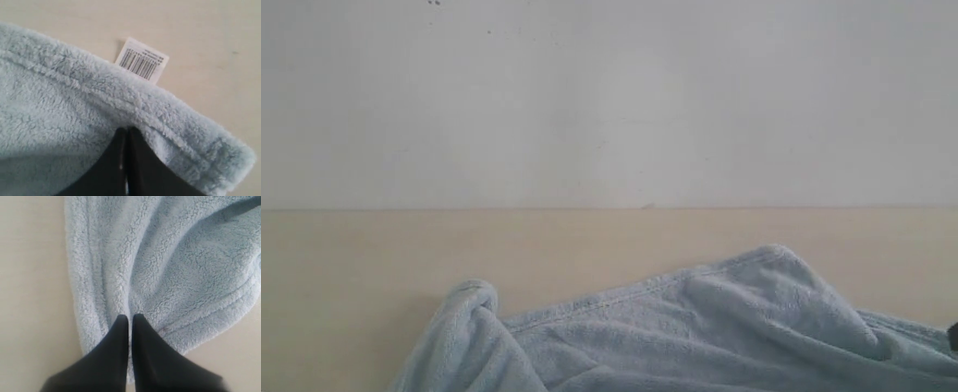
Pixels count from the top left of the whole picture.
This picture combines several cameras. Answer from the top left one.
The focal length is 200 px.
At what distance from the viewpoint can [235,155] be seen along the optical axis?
0.356 feet

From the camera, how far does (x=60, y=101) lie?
0.385 ft

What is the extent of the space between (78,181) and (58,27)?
93mm

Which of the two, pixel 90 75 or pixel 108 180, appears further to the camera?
pixel 90 75

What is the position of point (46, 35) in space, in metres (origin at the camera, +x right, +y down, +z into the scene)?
(-0.051, -0.039, 0.123)

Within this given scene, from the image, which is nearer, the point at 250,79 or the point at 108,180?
the point at 108,180

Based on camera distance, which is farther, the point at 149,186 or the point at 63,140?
the point at 63,140

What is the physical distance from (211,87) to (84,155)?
8.4 cm

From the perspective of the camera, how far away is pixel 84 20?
0.123 m

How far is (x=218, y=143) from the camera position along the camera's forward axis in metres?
0.112

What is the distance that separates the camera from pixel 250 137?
11.8cm

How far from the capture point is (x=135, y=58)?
0.402ft

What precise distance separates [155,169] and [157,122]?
38mm

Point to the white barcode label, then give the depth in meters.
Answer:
(142, 59), 0.122 meters

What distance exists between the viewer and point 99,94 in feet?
0.376

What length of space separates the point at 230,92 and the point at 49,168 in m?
0.114

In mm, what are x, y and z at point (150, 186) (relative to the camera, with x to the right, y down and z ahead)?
(6, 28, 65)

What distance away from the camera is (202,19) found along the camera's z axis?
0.121 meters

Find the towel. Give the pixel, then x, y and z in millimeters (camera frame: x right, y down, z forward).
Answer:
(61, 114), at (-40, 10, 117)
